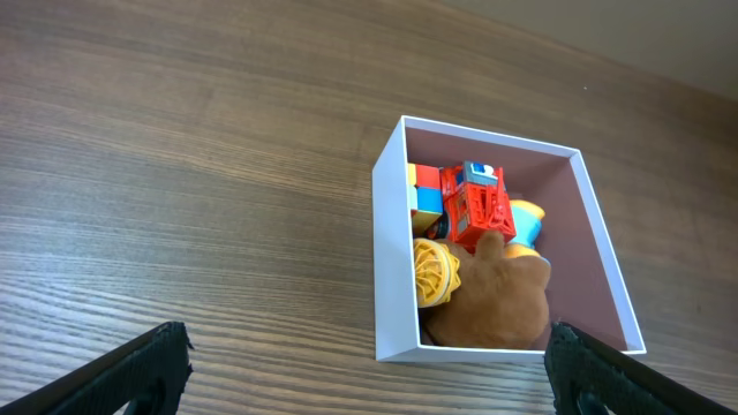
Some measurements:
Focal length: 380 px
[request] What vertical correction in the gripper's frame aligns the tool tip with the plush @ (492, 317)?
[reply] down 11.9 centimeters
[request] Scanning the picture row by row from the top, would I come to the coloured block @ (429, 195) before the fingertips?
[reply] yes
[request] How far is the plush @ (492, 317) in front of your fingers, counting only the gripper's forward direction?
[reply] 13.8 centimeters
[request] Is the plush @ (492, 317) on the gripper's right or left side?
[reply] right
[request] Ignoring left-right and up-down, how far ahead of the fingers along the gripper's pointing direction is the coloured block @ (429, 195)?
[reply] 24.0 centimeters
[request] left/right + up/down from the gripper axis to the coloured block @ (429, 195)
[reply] right 5.4 centimeters and down 6.7 centimeters
